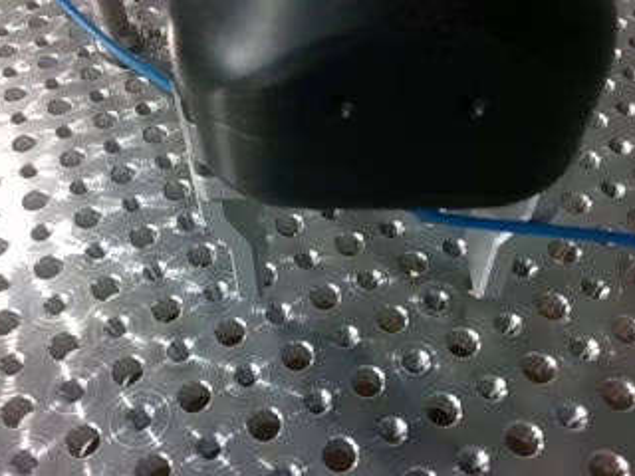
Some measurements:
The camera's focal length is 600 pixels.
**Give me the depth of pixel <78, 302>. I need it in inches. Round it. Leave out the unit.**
7

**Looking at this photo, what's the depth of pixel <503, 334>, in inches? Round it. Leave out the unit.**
6

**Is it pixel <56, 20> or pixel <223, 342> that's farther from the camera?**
pixel <56, 20>

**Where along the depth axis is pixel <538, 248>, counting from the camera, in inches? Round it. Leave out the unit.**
7

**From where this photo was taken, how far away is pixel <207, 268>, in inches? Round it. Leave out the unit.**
7

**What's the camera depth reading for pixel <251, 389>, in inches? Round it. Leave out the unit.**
6

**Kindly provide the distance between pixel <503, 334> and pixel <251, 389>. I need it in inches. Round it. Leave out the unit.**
3

